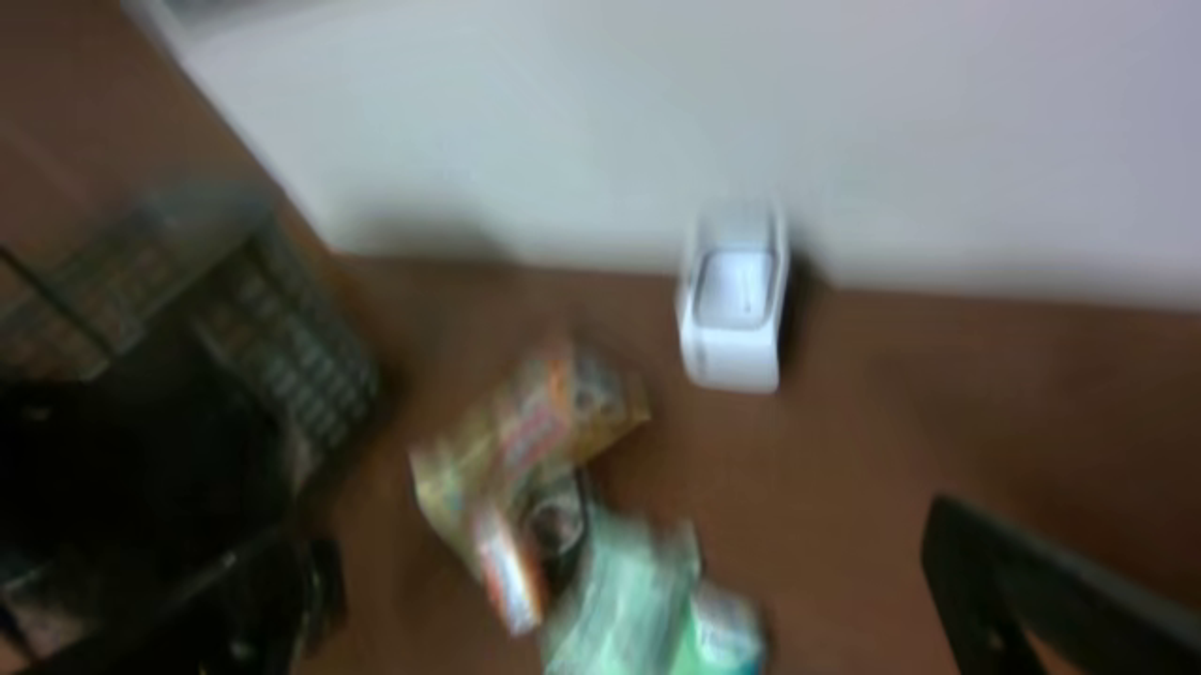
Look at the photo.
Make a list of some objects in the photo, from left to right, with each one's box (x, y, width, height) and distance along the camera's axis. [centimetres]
yellow snack bag: [411, 339, 238, 237]; 54.2 cm
green plastic package: [542, 506, 158, 169]; 42.4 cm
white plastic container: [677, 206, 113, 188]; 55.1 cm

